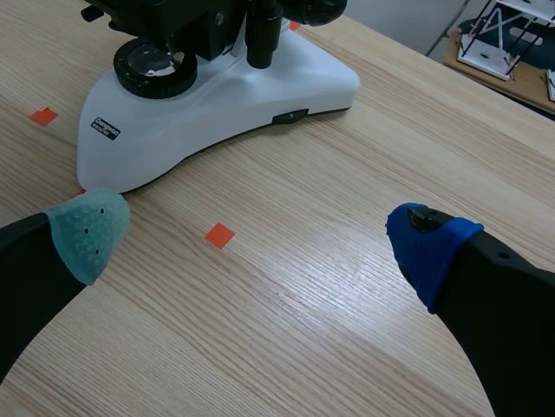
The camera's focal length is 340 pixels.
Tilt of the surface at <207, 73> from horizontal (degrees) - 12 degrees
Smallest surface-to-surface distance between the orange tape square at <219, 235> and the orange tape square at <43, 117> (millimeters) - 195 mm
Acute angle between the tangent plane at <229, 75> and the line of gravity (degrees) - 59 degrees
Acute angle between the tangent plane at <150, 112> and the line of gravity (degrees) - 60 degrees
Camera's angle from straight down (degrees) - 30 degrees
